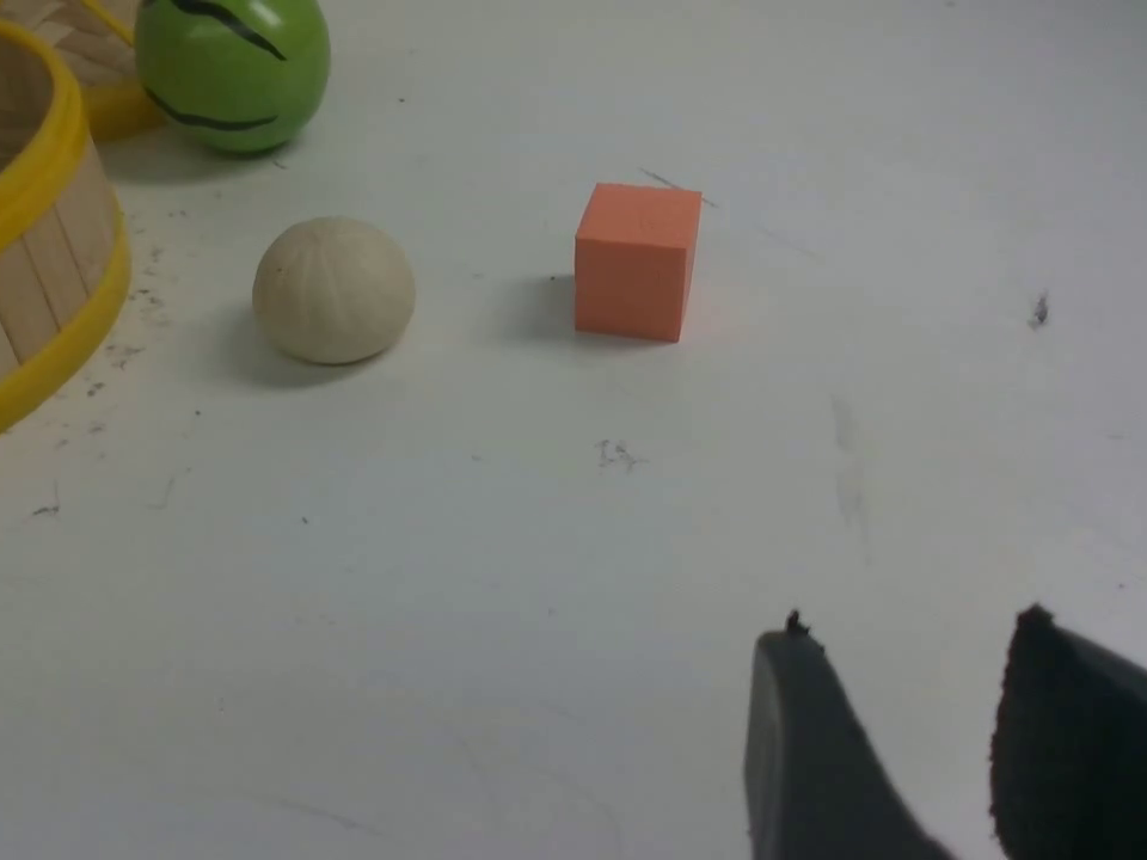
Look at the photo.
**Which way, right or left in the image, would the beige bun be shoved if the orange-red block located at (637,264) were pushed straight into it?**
left

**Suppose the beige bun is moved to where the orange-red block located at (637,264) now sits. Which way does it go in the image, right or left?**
right

